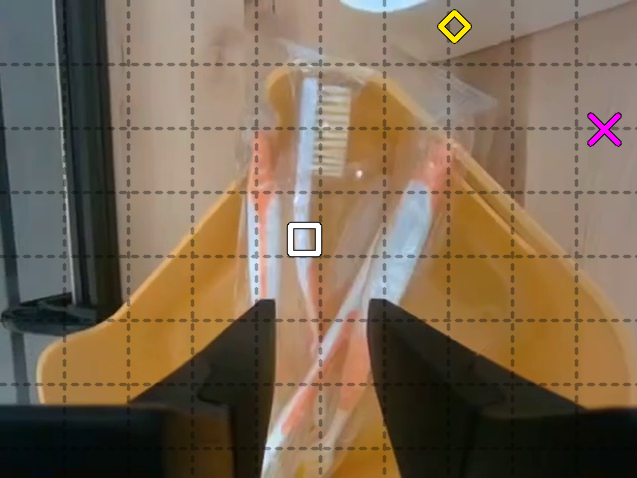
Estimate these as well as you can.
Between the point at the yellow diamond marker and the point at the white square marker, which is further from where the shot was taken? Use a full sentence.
Given the point at the white square marker and the point at the yellow diamond marker, the farther one from the lens is the point at the yellow diamond marker.
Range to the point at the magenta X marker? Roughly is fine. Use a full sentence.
The point at the magenta X marker has a depth from the camera of 171 millimetres.
